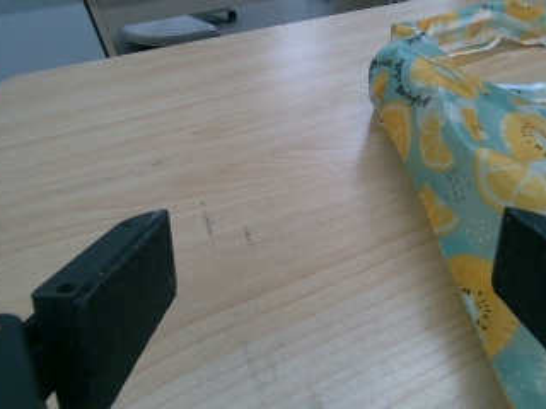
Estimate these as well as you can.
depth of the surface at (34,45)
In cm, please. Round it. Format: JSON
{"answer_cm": 114}
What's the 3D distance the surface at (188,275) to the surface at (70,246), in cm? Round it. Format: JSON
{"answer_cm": 8}
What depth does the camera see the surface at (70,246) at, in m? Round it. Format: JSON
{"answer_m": 0.23}
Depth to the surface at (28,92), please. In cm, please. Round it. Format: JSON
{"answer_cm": 37}
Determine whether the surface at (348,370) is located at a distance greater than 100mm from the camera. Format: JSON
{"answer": true}
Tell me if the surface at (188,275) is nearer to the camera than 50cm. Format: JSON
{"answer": true}
